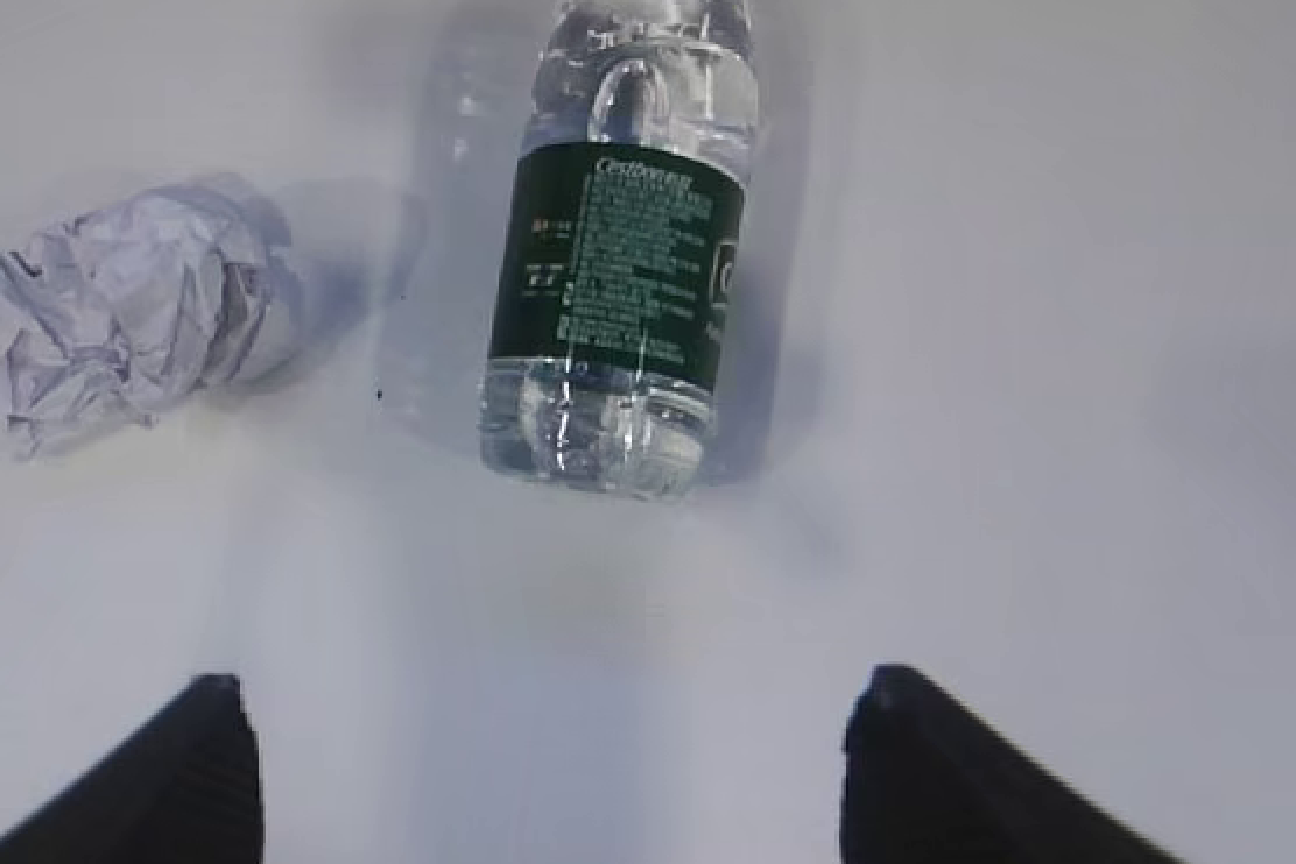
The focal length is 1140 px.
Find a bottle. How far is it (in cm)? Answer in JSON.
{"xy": [609, 322], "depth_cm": 27.1}
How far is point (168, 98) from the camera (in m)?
0.351
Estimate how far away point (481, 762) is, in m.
0.323
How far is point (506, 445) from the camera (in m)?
0.279
